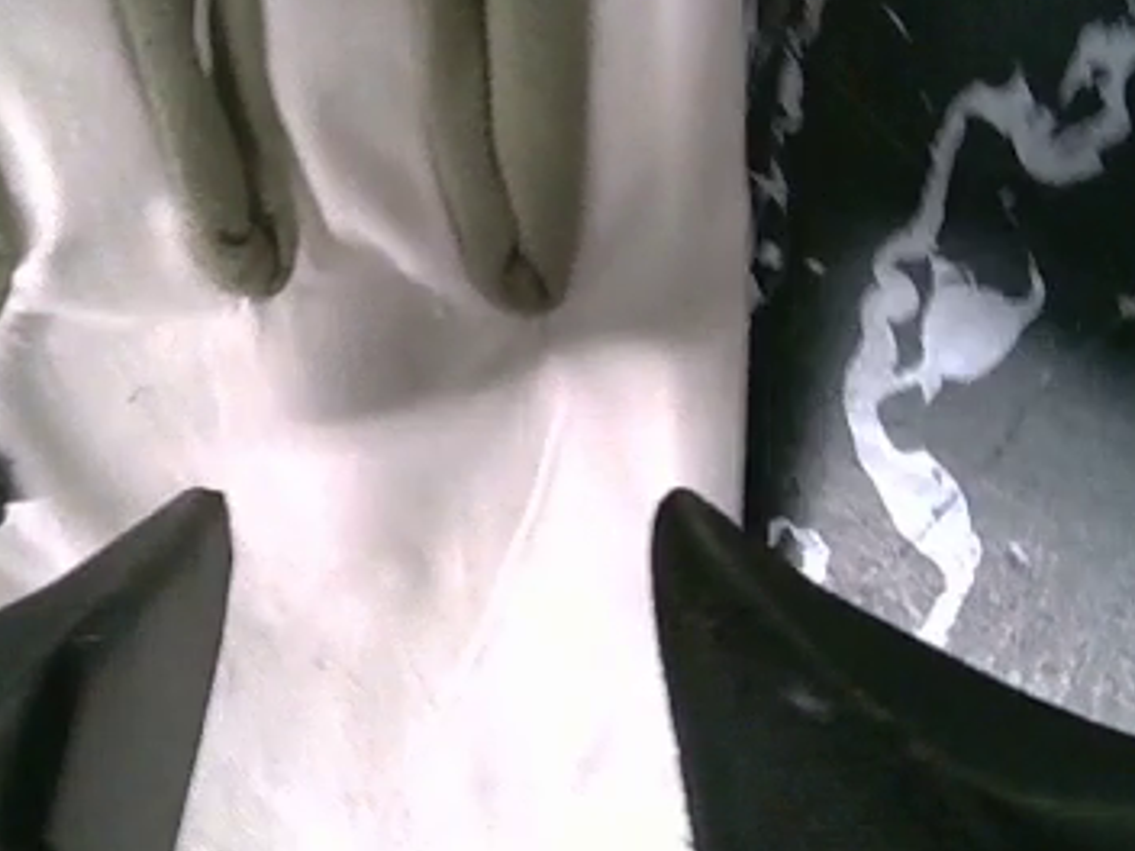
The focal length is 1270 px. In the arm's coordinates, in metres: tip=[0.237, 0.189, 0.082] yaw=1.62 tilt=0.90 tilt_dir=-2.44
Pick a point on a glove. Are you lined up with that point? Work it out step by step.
Glove: at (143, 91)
Spot straight below the gripper: (602, 451)
Error right in the picture: about -0.026 m
Error up in the picture: about 0.049 m
Picture right, in the arm's axes = (cos(yaw), sin(yaw)) = (cos(1.62), sin(1.62)) = (-0.049, 0.999)
Picture up, in the arm's axes = (-sin(yaw), cos(yaw)) = (-0.999, -0.049)
Move = error right * picture right + error up * picture up = -0.026 * (-0.049, 0.999) + 0.049 * (-0.999, -0.049) = (-0.048, -0.028) m
New position = tip + move = (0.237, 0.189) + (-0.048, -0.028) = (0.189, 0.161) m
Distance to move = sqrt((-0.048)^2 + (-0.028)^2) = 0.056 m
Lined up (within 0.02 m)? 0.056 >= 0.02, so no
